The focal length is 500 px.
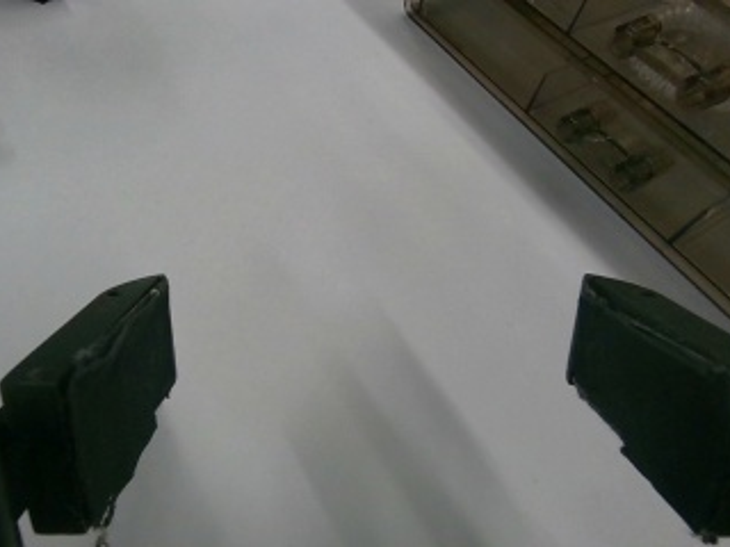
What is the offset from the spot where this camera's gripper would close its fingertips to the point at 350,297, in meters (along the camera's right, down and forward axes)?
(-0.006, 0.001, 0.046)

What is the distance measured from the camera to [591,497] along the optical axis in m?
0.136

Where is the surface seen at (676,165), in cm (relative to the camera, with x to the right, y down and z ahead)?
(9.8, -3.4, 16.2)

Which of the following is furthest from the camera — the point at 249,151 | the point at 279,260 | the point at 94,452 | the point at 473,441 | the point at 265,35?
the point at 265,35

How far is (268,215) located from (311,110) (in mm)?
54

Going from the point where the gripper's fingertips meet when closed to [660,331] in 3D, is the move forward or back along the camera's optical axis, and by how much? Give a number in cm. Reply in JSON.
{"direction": "back", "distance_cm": 3.5}

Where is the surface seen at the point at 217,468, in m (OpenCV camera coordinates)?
(-0.039, 0.052, 0.128)

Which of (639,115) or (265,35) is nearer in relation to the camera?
(639,115)

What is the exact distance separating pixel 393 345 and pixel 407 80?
0.392ft

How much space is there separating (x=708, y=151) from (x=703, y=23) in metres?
0.036

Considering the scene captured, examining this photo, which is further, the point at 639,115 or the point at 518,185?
the point at 518,185

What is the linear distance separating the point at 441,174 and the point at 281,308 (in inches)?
3.15

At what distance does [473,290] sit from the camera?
0.165 meters

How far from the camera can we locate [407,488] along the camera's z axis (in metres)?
0.132

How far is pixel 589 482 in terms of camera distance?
0.138m

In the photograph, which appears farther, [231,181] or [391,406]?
[231,181]

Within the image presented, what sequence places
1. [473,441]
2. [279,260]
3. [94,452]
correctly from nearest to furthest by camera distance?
[94,452] < [473,441] < [279,260]

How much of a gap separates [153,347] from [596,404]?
0.079 m

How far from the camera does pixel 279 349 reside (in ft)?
0.482

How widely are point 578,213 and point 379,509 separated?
124 millimetres

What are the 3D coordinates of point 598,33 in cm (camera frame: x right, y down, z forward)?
(7.5, -7.7, 16.3)

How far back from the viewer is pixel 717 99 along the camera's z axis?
14.5 centimetres

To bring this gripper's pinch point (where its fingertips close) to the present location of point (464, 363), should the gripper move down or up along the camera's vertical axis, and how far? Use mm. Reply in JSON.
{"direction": "down", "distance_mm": 21}

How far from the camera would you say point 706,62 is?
143 mm

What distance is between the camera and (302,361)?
0.146 m

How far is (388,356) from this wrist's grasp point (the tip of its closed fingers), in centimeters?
4.2

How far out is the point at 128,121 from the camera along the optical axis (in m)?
0.185
